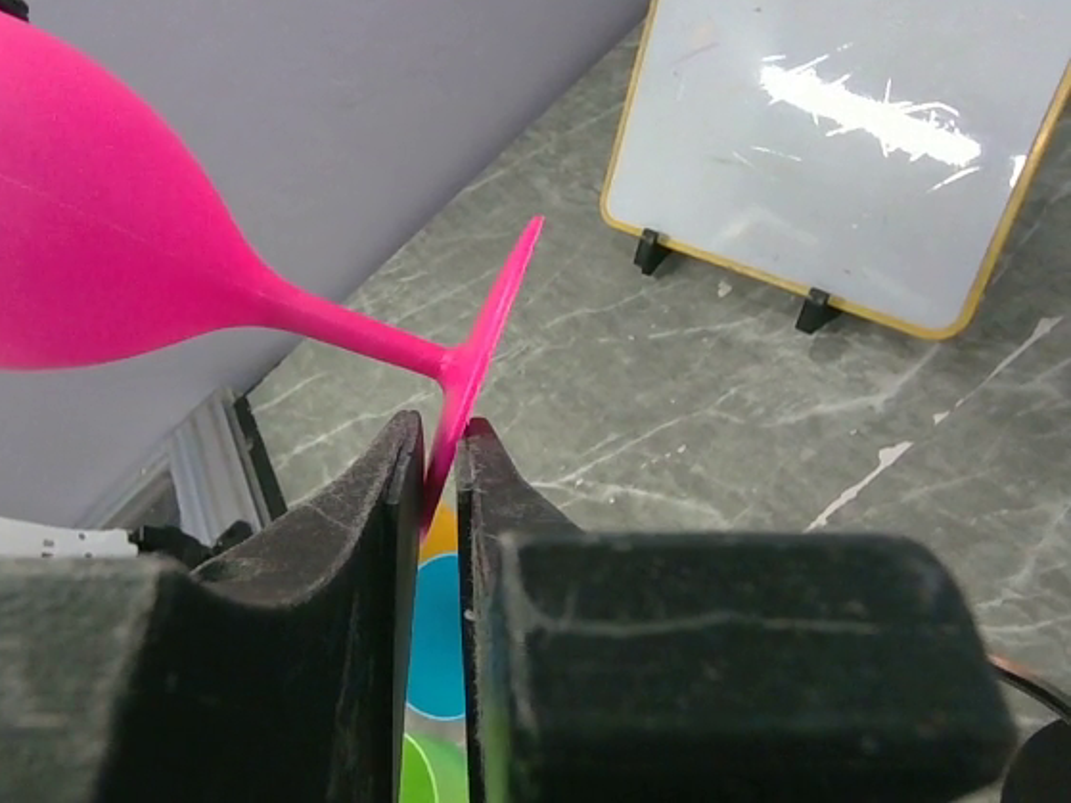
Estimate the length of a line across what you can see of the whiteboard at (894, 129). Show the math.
Real size ≈ 29.5 cm
Endpoints: (639, 54), (1033, 170)
Size in pixels = sqrt((1033 - 639)^2 + (170 - 54)^2) = 411 px
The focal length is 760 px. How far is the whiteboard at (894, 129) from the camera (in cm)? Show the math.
Distance from the camera = focal length * real size / size in pixels = 760 * 29.5 / 411 = 54.5 cm
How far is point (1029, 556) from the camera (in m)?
0.41
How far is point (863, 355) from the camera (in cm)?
51.2
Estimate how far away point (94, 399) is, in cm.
82.5
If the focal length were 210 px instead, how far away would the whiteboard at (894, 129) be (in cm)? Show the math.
Distance from the camera = focal length * real size / size in pixels = 210 * 29.5 / 411 = 15.1 cm
